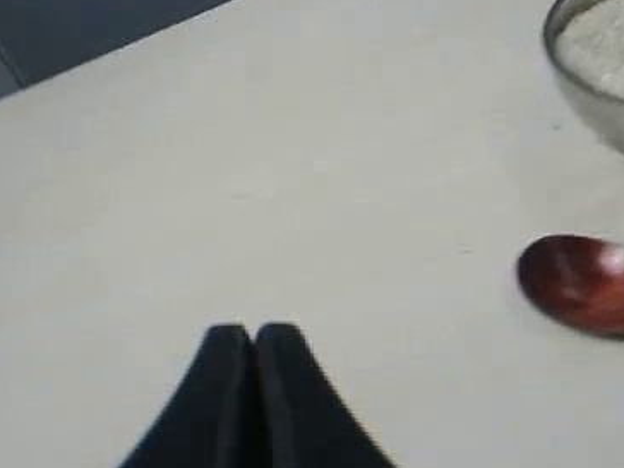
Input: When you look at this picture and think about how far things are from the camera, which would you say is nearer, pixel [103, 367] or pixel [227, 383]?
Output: pixel [227, 383]
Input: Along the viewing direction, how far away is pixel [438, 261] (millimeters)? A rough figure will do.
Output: 371 mm
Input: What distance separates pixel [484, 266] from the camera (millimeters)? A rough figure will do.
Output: 360 mm
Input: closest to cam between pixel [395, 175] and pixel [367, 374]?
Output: pixel [367, 374]
